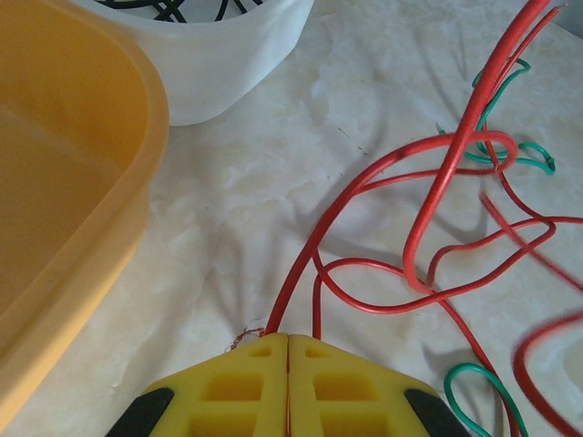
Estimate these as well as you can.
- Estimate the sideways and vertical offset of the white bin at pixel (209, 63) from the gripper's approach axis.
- Left 3.2 centimeters, up 6.6 centimeters
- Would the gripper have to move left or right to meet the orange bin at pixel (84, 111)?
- Left
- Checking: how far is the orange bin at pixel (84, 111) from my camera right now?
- 14.3 centimeters
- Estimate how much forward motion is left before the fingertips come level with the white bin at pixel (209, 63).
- 8.8 centimeters
